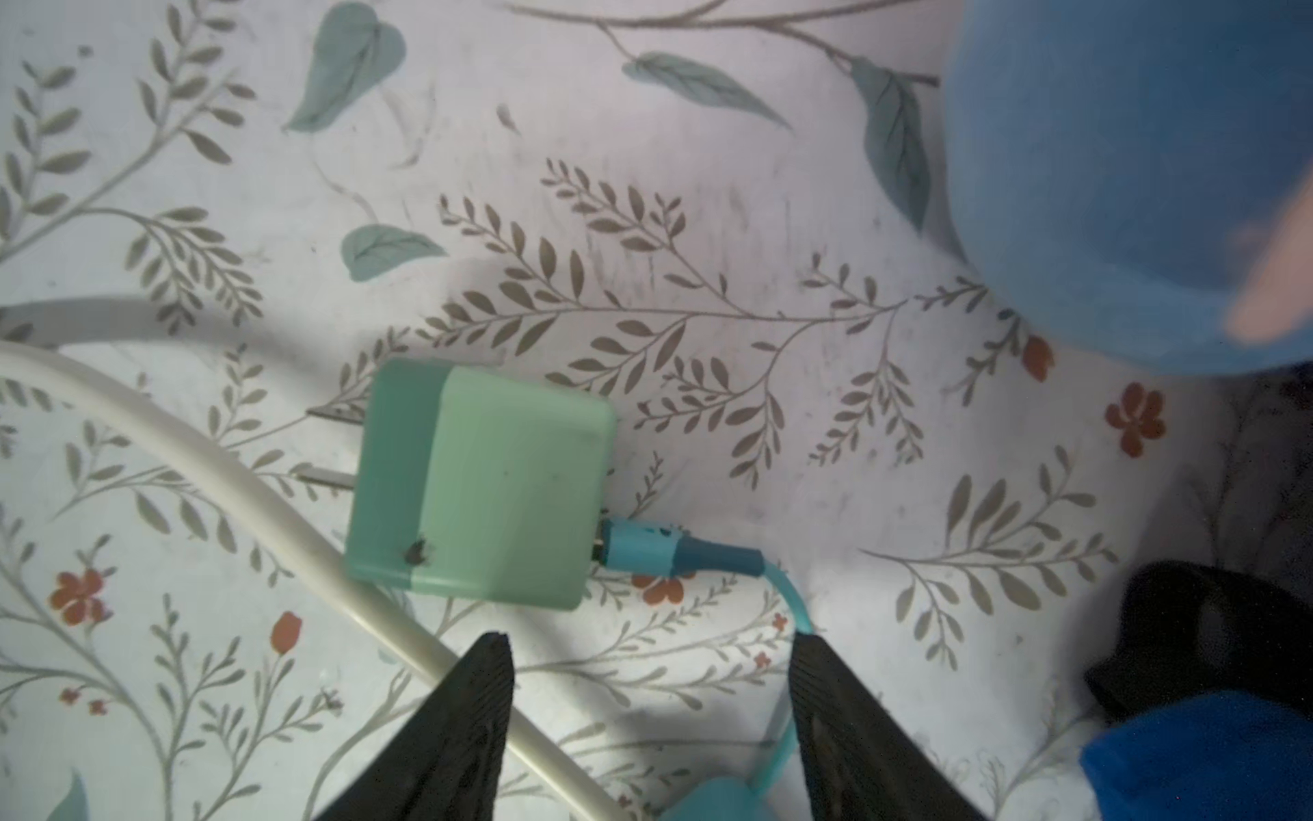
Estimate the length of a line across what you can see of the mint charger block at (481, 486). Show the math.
Physical size ≈ 4.6 cm
Endpoints: (359, 465), (601, 507)
Apparent size = √((601 − 359)² + (507 − 465)²) = 246 px
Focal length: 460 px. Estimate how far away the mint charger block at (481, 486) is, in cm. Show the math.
Distance from the camera = focal length × physical size ÷ apparent size = 460 × 4.6 ÷ 246 = 8.6 cm
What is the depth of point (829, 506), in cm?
11.7
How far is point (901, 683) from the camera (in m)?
0.12
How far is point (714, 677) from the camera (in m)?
0.12
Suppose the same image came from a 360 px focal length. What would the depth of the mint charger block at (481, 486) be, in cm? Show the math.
Distance from the camera = focal length × physical size ÷ apparent size = 360 × 4.6 ÷ 246 = 6.7 cm
